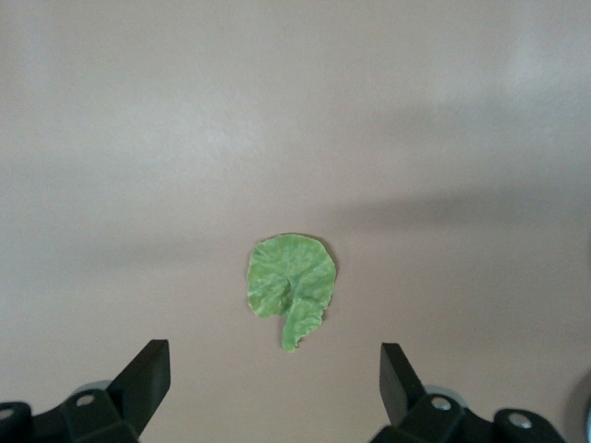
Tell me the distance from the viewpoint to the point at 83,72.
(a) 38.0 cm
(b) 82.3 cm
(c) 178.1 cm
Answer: a
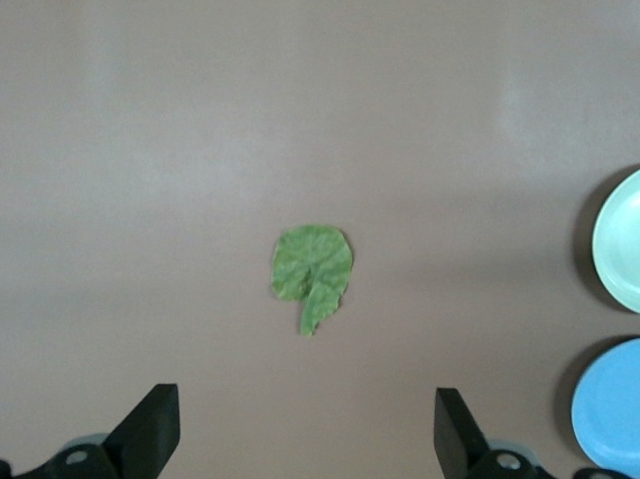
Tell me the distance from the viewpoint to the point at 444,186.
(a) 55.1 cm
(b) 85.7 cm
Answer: a
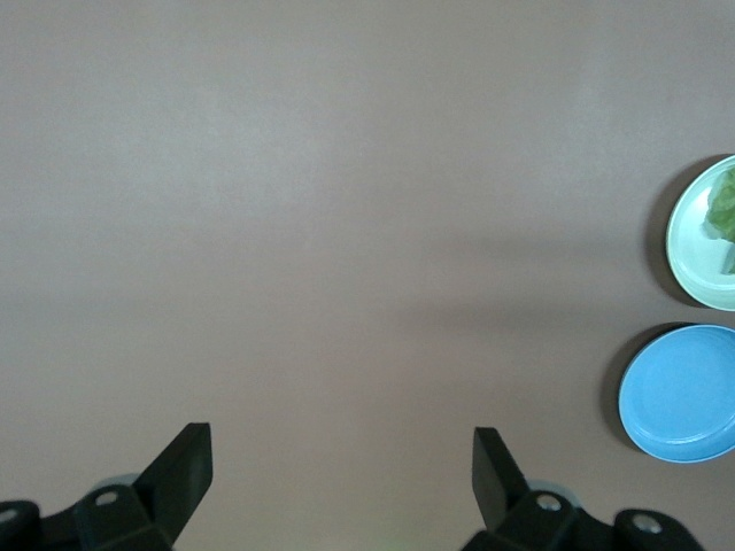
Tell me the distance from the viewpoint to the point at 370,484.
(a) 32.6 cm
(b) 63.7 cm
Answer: b
